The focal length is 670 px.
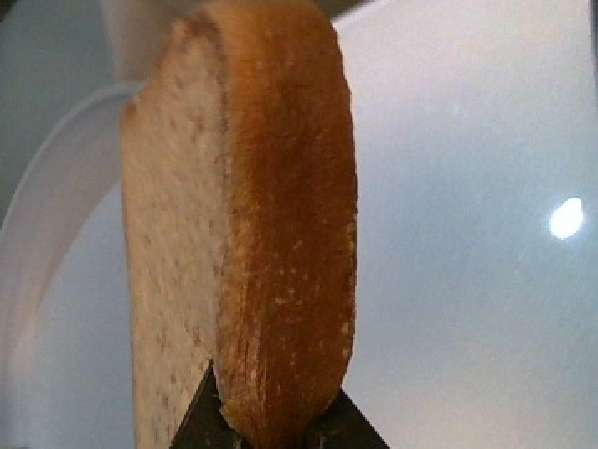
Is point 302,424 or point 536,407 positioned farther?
point 536,407

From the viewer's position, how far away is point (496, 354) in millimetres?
458

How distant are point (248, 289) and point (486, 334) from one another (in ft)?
1.36

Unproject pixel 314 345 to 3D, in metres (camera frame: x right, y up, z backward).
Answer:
(0.002, -0.014, -0.080)

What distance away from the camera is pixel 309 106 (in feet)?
0.27

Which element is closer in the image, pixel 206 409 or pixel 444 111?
pixel 206 409

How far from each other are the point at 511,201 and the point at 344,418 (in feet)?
1.42

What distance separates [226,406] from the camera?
80 mm

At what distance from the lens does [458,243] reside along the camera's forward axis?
50.3cm

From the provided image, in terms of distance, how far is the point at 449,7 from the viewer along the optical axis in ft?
1.95

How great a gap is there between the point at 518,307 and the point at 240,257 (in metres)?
0.41

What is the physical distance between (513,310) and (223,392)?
408 mm

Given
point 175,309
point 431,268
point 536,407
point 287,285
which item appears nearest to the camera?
point 287,285

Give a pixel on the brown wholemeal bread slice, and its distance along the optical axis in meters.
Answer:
(243, 225), 0.079 meters

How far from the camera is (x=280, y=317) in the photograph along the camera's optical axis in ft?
0.26

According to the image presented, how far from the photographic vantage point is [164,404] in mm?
139

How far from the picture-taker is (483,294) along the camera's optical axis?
47.8 centimetres

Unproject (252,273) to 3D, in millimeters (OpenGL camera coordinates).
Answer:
(-6, -6, -78)
